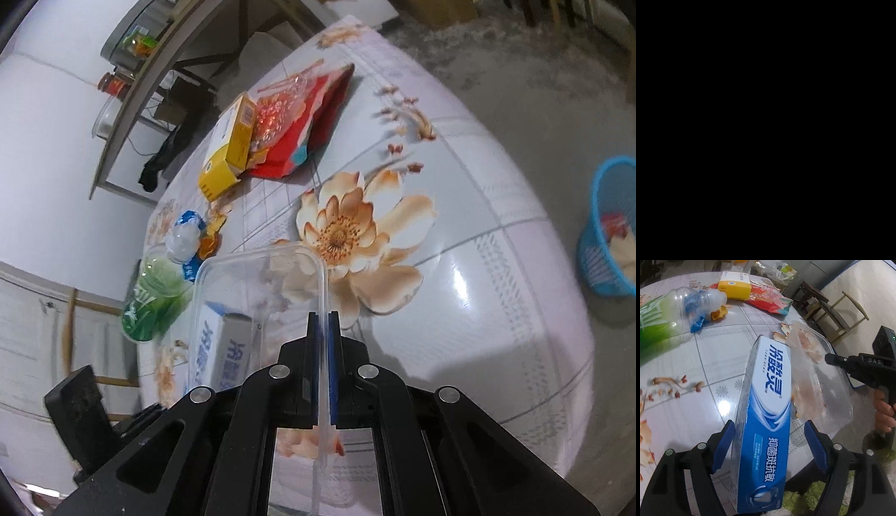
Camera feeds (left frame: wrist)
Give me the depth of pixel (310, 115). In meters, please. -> Looks like 0.22 meters.
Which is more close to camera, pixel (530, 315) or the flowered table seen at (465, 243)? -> Pretty sure it's pixel (530, 315).
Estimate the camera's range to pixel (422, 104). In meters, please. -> Around 0.17 meters.
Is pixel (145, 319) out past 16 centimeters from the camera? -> yes
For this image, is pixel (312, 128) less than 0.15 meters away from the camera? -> no
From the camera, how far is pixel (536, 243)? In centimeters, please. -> The depth is 11 centimeters.
